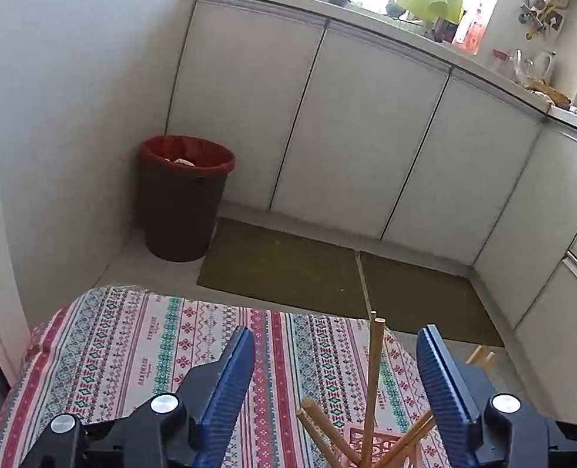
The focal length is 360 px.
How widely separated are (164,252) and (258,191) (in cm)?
37.5

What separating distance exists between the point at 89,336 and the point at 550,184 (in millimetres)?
1230

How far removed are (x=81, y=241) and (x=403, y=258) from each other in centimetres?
106.9

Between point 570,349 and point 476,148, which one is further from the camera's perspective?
point 476,148

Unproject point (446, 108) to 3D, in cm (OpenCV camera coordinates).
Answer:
(48.1, -39.8, 100.9)

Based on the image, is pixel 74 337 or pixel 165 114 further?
pixel 165 114

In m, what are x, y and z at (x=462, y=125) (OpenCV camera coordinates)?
(0.546, -0.353, 1.029)

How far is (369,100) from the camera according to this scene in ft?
3.351

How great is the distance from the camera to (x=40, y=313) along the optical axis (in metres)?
0.568

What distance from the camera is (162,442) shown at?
6.5cm

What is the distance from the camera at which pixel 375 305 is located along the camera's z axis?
1077 millimetres

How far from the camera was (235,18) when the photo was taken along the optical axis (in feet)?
3.019

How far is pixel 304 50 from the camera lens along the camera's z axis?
96.1 cm

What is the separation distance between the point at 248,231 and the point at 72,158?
0.729 m

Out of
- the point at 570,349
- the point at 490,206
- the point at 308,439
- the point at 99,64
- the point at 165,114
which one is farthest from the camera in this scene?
the point at 490,206

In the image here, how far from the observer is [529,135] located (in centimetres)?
101.4

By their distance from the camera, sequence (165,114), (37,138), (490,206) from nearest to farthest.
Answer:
(37,138) → (165,114) → (490,206)

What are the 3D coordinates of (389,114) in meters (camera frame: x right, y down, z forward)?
(0.301, -0.367, 1.037)

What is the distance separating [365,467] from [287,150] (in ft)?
3.200

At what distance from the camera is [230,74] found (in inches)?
39.60

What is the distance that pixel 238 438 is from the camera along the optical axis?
35.6 centimetres

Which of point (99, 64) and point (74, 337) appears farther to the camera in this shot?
point (99, 64)

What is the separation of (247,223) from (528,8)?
5.256 ft
